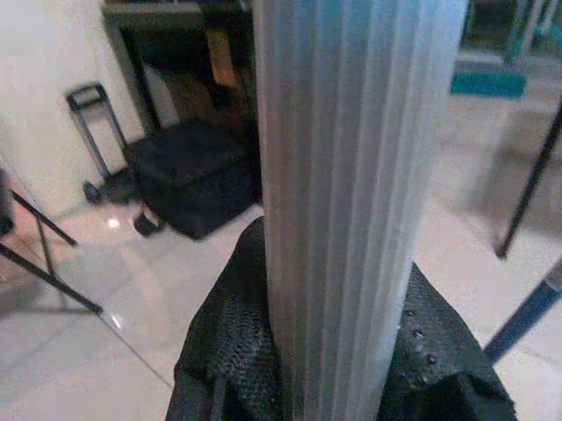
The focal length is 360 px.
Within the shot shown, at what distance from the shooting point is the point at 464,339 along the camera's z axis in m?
0.061

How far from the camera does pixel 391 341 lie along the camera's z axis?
0.188ft

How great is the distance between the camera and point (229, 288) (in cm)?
6.3

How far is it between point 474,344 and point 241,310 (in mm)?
41

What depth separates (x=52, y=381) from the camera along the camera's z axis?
0.900 m

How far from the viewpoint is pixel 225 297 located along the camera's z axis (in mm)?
62

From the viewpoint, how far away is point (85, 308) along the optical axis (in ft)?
3.449

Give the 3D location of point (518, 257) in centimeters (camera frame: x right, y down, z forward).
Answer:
(68.2, 14.4, 100.7)

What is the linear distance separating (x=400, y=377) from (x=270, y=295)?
0.96 inches

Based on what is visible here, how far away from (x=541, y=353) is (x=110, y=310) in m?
1.133

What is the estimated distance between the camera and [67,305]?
1.067 m

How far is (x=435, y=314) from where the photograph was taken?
0.199ft

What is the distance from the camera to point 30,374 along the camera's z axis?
919mm

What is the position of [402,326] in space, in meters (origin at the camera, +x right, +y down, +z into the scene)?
(0.020, 0.019, 0.058)

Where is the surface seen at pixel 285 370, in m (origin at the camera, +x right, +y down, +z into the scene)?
(0.001, 0.028, 0.061)

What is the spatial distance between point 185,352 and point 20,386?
3.748 feet
